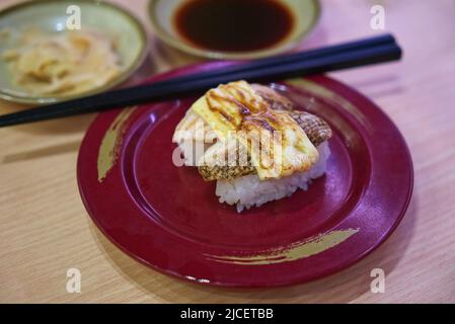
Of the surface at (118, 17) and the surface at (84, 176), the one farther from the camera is the surface at (118, 17).
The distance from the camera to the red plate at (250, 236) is 327 millimeters.
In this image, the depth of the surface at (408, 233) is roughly 346 millimeters.
